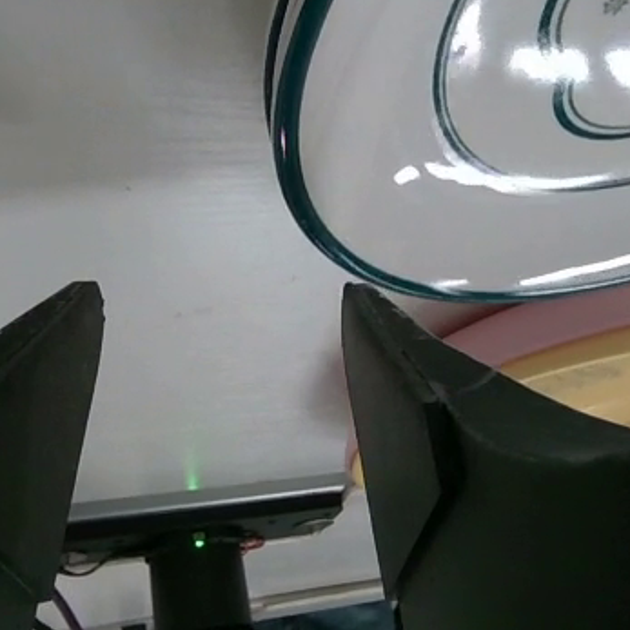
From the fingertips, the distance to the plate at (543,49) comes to 8 cm.
